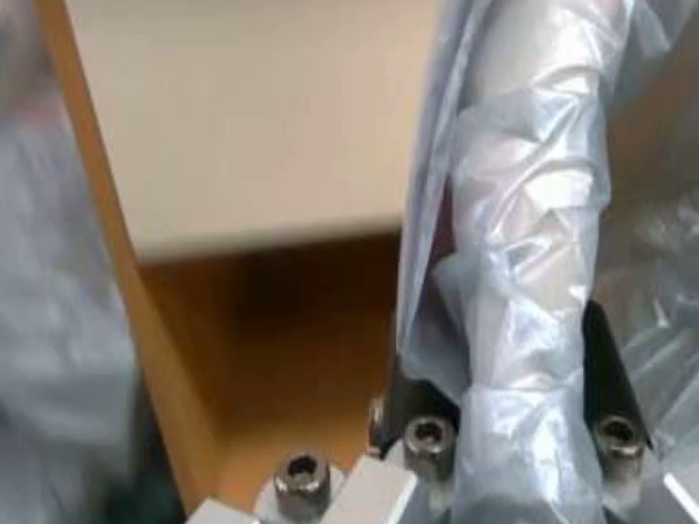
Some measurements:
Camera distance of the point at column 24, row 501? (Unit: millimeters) Seen from the camera, the point at column 24, row 501 lies at a depth of 496mm.
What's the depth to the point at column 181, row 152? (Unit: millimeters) The point at column 181, row 152 is at a depth of 342mm.
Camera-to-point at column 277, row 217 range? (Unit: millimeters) From the lens, the point at column 277, row 217 is about 361mm away.
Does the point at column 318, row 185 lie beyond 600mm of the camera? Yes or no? No.
